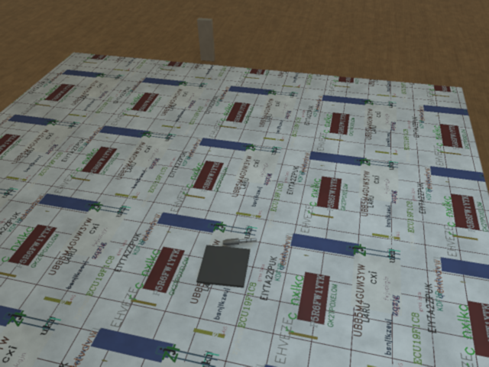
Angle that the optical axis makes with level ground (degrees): 41
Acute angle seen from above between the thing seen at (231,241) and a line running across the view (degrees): 5
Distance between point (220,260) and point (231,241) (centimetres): 4
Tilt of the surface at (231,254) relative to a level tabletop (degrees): 0
